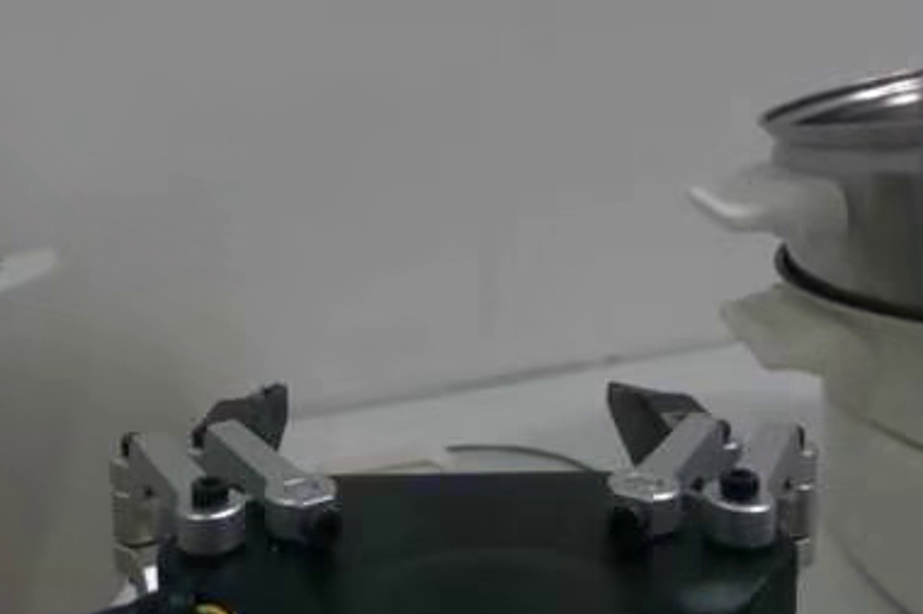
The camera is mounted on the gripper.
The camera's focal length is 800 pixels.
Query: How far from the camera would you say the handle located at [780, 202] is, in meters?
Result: 0.314
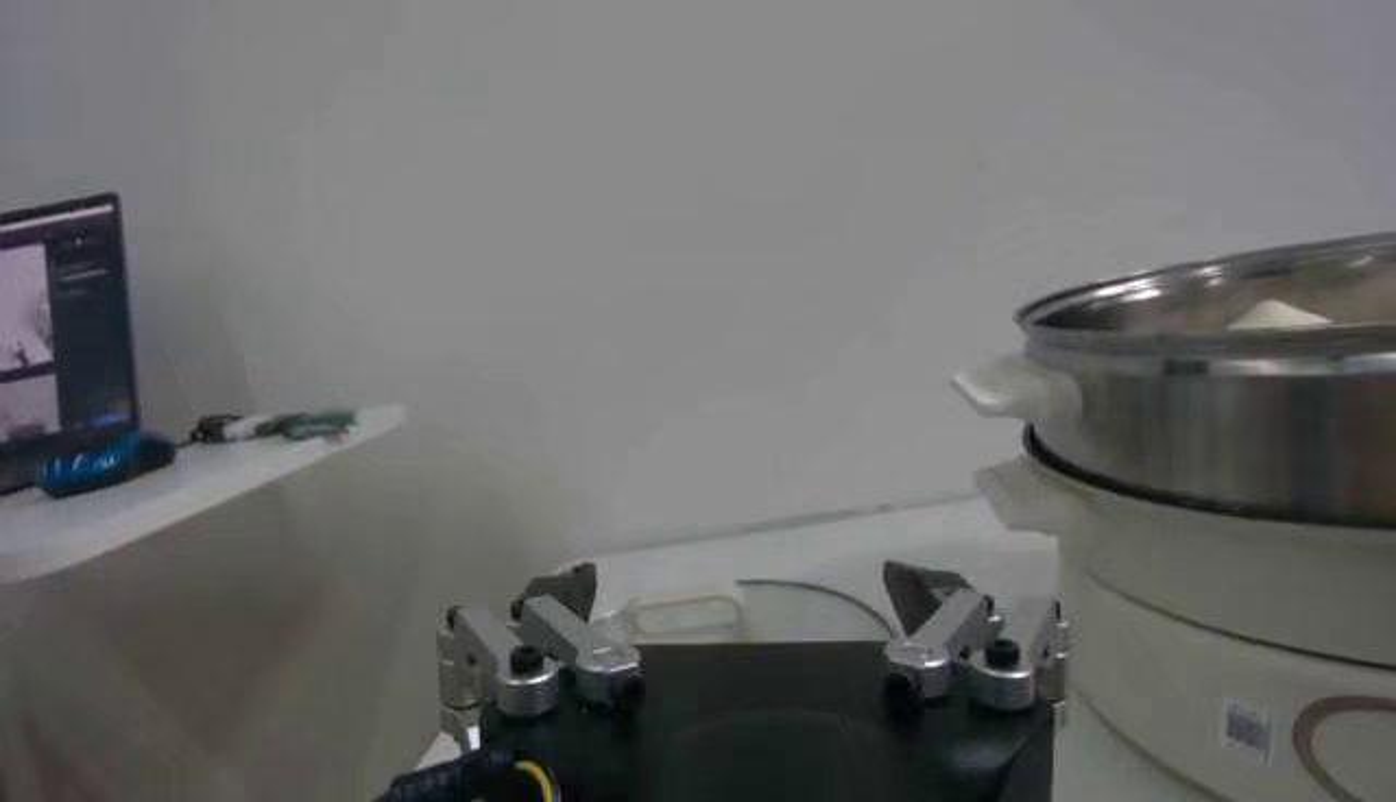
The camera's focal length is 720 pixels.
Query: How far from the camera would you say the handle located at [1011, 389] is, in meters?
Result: 0.341
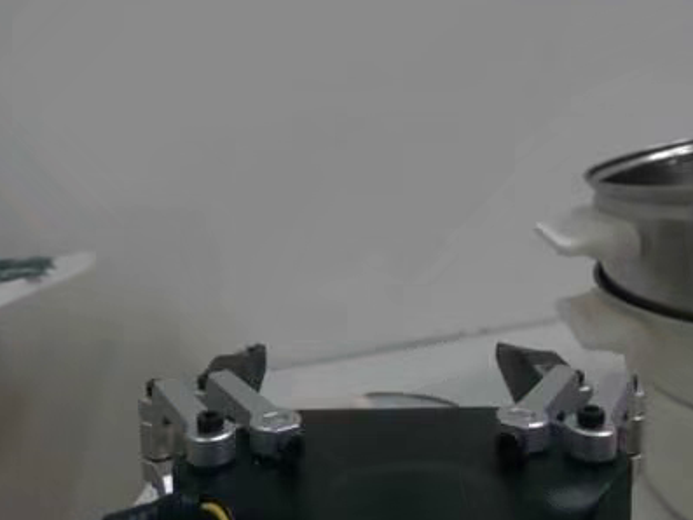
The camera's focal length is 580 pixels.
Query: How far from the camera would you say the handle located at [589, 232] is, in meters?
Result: 0.337
